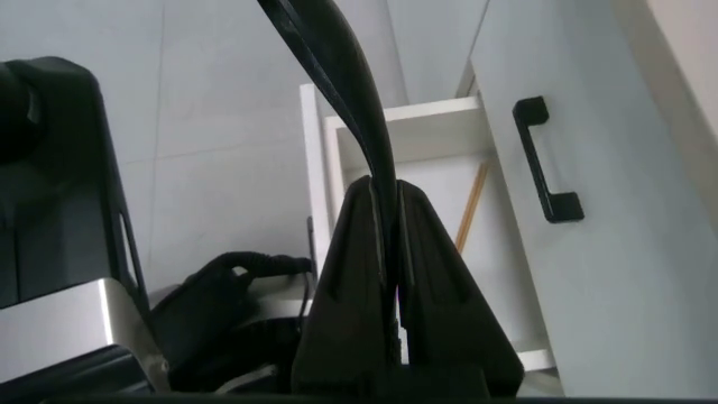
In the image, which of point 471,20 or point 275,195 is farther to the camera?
point 275,195

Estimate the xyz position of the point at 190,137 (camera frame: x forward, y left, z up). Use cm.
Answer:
(105.3, 48.3, 18.8)

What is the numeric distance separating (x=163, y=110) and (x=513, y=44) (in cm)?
106.2

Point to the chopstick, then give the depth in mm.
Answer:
[471,208], 565 mm

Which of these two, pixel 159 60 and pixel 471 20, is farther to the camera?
pixel 159 60

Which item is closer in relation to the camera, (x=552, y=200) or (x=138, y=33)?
(x=552, y=200)

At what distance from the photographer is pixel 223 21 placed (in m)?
1.168

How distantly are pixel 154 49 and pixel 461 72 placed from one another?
43.34 inches

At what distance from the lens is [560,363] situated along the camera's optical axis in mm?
325

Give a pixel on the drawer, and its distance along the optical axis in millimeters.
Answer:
(336, 146), 455 millimeters

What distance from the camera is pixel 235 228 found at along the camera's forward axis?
951 millimetres

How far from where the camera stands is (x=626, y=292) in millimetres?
231

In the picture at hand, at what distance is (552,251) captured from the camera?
0.317 metres

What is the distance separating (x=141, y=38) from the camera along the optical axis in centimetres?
119.6

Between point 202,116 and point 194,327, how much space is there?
0.658 metres

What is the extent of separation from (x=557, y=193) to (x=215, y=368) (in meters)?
0.664

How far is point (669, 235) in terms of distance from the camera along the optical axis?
19.3 cm

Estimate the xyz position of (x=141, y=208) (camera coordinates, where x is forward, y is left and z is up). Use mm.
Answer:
(1007, 596, -16)

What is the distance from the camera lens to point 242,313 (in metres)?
0.653
